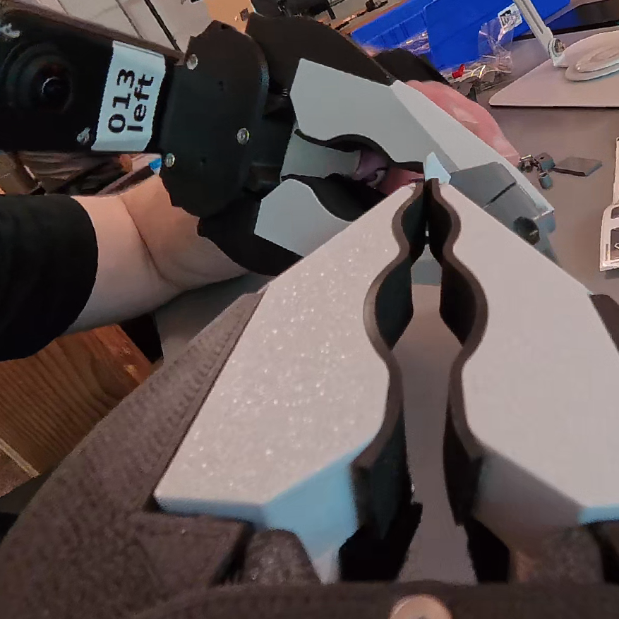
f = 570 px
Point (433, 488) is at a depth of 221 millimeters.
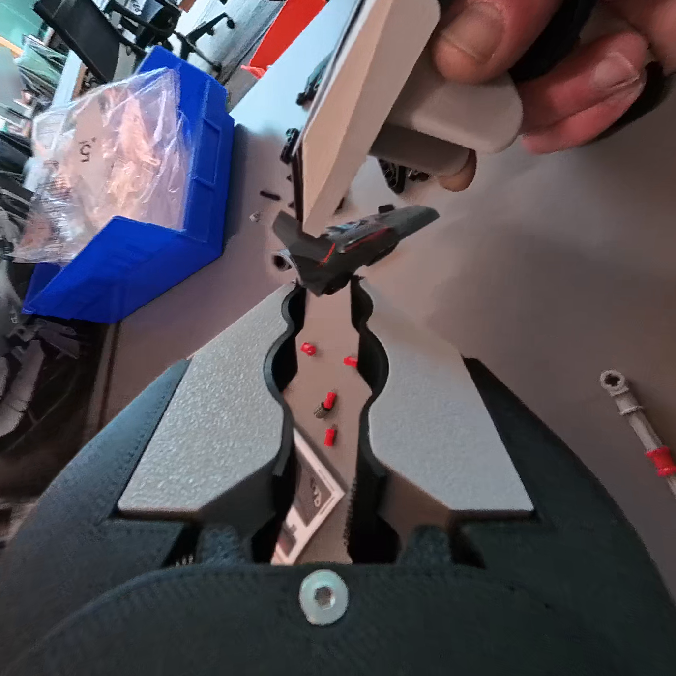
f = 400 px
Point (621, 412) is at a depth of 146 millimeters.
